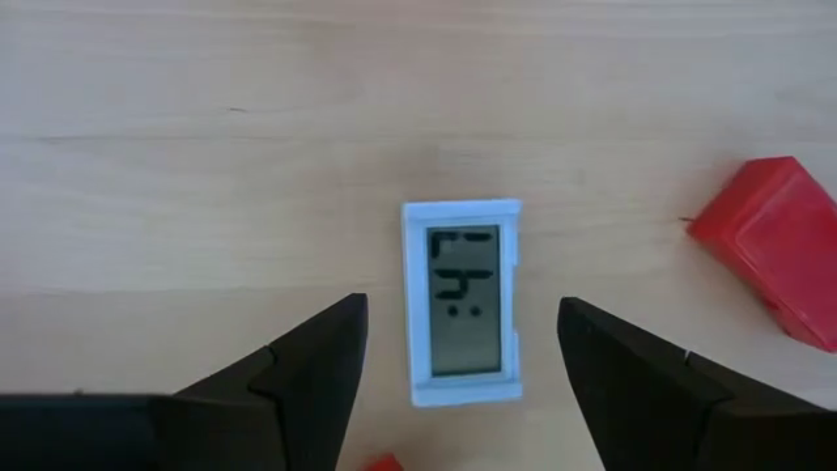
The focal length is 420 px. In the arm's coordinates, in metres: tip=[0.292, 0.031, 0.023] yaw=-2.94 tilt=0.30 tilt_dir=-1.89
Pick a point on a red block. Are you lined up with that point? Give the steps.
Red block: at (772, 249)
Going straight down, the gripper lands at: (445, 295)
Error right in the picture ≈ 0.109 m
Error up in the picture ≈ 0.012 m
Picture right, in the arm's axes = (cos(yaw), sin(yaw)) = (cos(-2.94), sin(-2.94)) = (-0.980, -0.200)
Picture up, in the arm's axes = (-sin(yaw), cos(yaw)) = (0.200, -0.980)
Move = error right × picture right + error up × picture up = 0.109 × (-0.980, -0.200) + 0.012 × (0.200, -0.980) = (-0.104, -0.034) m
Goal = tip + move = (0.292, 0.031) + (-0.104, -0.034) = (0.188, -0.003) m
Length of the move = √((-0.104)² + (-0.034)²) = 0.109 m
Lined up (within 0.02 m)? 0.109 ≥ 0.02, so no
